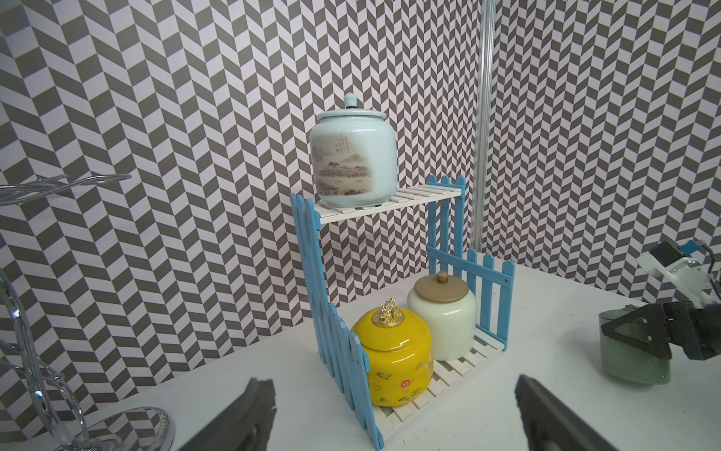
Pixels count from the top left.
Q: On which side, left or right, of the fingers is the yellow canister?
A: right
Q: How far does the hand need to go straight ahead to be even with the yellow canister? [centimeters] Round it. Leave out the unit.
A: 20
